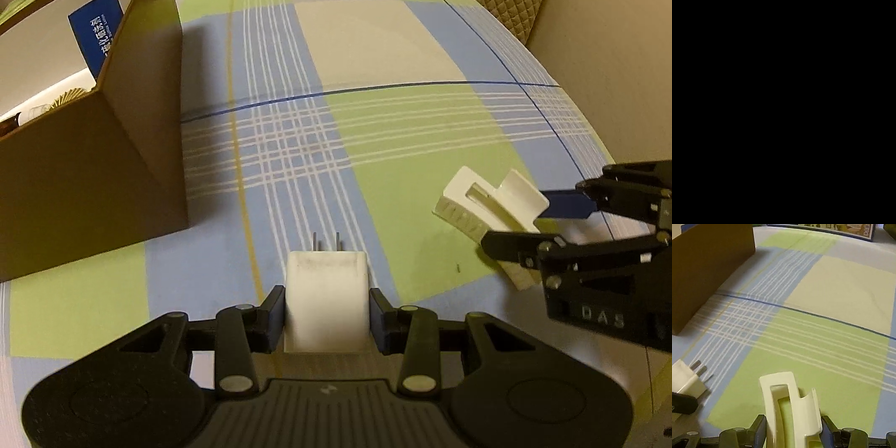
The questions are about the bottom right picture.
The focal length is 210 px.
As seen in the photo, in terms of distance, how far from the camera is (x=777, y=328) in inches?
10.28

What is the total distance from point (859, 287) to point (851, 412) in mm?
208

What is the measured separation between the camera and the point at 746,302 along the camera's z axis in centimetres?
30.1

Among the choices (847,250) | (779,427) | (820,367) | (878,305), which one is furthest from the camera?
(847,250)

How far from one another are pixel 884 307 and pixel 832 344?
11.3 centimetres

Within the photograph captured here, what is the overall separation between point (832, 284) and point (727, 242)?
7.27 inches

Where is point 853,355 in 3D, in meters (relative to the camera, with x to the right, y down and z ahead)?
(0.078, 0.021, 0.225)

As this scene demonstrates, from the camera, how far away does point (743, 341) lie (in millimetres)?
250

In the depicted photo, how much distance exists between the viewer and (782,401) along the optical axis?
165mm

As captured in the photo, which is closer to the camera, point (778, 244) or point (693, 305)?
point (693, 305)

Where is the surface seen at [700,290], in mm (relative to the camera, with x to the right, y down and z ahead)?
(-124, -71, 295)

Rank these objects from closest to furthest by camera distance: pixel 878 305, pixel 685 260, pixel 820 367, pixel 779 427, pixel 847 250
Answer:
pixel 779 427, pixel 820 367, pixel 685 260, pixel 878 305, pixel 847 250

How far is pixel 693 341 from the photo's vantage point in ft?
0.842

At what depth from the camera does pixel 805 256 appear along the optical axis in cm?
38.9

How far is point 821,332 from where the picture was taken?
25.2 centimetres

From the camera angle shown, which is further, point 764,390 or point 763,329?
point 763,329

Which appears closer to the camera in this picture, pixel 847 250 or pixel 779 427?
pixel 779 427

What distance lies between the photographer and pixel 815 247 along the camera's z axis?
41.8cm

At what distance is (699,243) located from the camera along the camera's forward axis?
0.846ft

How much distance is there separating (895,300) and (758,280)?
220 mm

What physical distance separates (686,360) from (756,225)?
45.9 centimetres

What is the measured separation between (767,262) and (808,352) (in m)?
0.225

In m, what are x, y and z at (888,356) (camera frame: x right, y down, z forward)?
(0.121, 0.021, 0.222)
